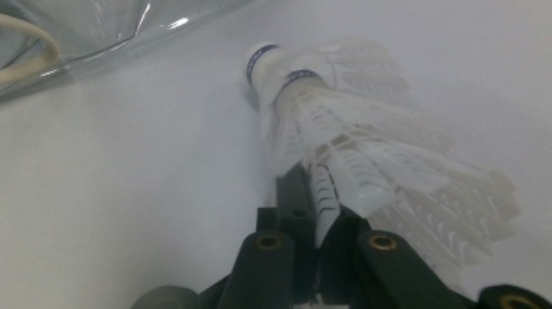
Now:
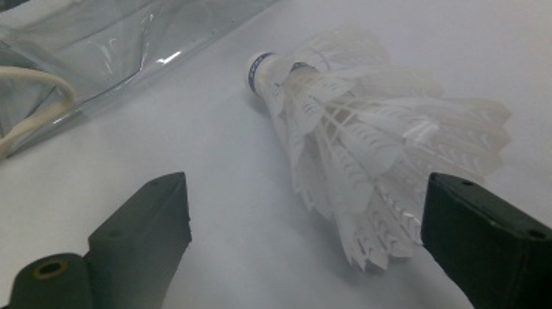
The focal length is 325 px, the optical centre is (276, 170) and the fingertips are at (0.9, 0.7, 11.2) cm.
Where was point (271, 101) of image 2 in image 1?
[268, 101]
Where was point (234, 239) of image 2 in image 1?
[206, 242]
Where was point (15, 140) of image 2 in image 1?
out of view
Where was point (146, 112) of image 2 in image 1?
[136, 83]
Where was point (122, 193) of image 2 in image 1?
[97, 170]
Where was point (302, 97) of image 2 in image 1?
[299, 114]
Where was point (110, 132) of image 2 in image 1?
[94, 100]
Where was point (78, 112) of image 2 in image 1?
[61, 71]
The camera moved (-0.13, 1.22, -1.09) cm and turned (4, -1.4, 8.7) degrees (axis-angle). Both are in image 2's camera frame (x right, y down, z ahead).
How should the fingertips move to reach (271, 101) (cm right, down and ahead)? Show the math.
Match in image 1: (268, 101)
Lens distortion: small
With the camera's turn undone = (268, 101) rotated by (-4, 1.4, -8.7) degrees = (267, 126)
Shift in y = 126 - 101 = 25 px
Pixels from centre = 126 - 170 = -44 px
Depth = (focal length · move down - pixels from centre · move ahead) / shift = (325 · 1.22 - (-44) · (-1.09)) / 25 = (396.5 - 47.96) / 25 = 348.54 / 25 = 13.9 cm
Right of the camera = (x - centre x) · depth / focal length = (271 - 276) · 13.9 / 325 = -0.2 cm
Down from the camera = (y - centre y) · depth / focal length = (101 - 170) · 13.9 / 325 = -3.0 cm
From the fingertips = (right, down, depth) - fingertips = (-0.2, -3.0, 13.9) - (0.9, 0.7, 11.2) = (-1.1, -3.7, 2.7) cm
Is that point where the fingertips would close? no
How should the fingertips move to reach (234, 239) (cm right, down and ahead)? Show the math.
Match in image 1: (206, 242)
Lens distortion: small
With the camera's turn undone = (206, 242) rotated by (-4, 1.4, -8.7) degrees = (227, 275)
Shift in y = 275 - 239 = 36 px
Pixels from centre = 275 - 170 = 105 px
Depth = (focal length · move down - pixels from centre · move ahead) / shift = (325 · 1.22 - 105 · (-1.09)) / 36 = (396.5 - (-114.45)) / 36 = 510.95 / 36 = 14.2 cm
Right of the camera = (x - centre x) · depth / focal length = (234 - 276) · 14.2 / 325 = -1.8 cm
Down from the camera = (y - centre y) · depth / focal length = (239 - 170) · 14.2 / 325 = 3.0 cm
From the fingertips = (right, down, depth) - fingertips = (-1.8, 3.0, 14.2) - (0.9, 0.7, 11.2) = (-2.7, 2.3, 3.0) cm
Is that point where the fingertips would close? no
